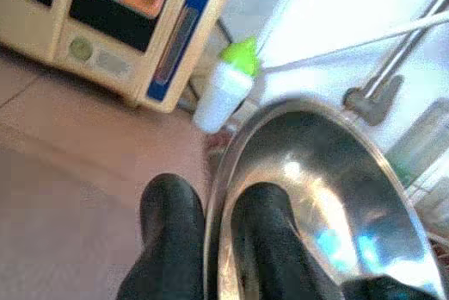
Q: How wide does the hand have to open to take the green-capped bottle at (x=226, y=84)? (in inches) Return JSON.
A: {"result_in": 2.0}
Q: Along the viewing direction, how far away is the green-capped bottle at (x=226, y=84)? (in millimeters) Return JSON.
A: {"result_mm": 389}
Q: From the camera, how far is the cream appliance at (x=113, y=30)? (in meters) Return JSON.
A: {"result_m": 0.300}
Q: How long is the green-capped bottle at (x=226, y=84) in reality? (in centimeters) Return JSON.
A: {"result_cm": 11.7}
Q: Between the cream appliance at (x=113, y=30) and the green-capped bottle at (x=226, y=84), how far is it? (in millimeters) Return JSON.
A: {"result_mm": 141}
